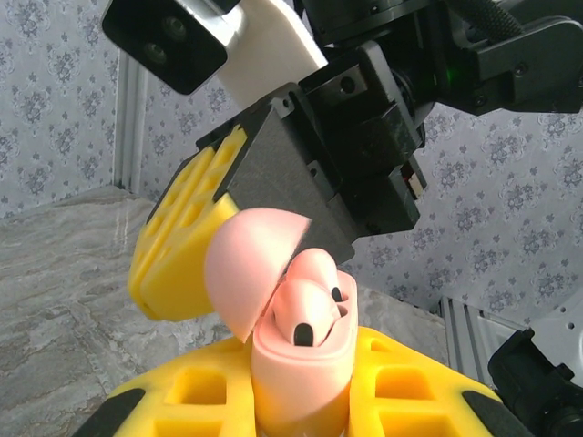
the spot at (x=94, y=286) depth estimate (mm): 480
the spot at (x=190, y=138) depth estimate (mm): 763
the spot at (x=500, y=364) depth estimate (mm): 331
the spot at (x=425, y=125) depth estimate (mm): 609
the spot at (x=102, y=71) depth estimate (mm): 676
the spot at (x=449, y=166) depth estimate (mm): 619
